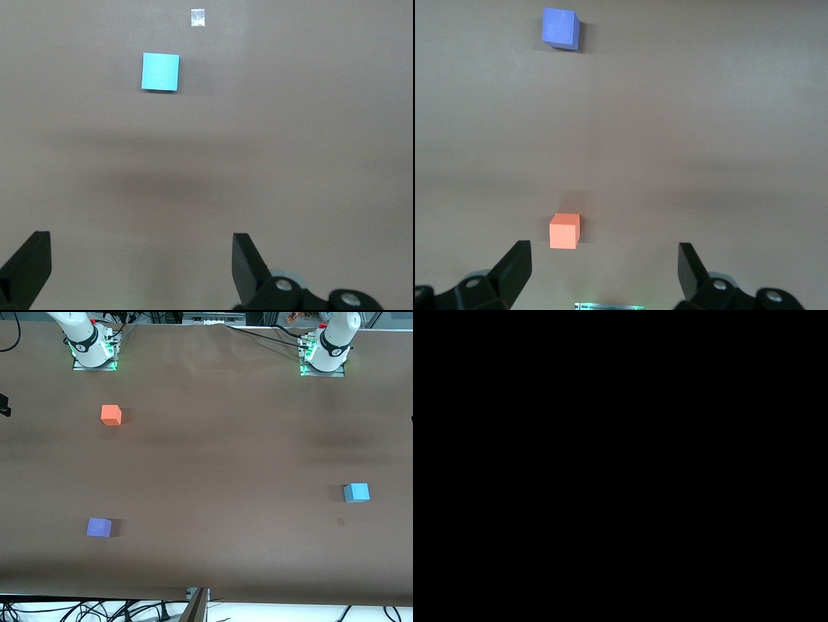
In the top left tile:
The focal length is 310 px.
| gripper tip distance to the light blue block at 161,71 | 39.7 cm |
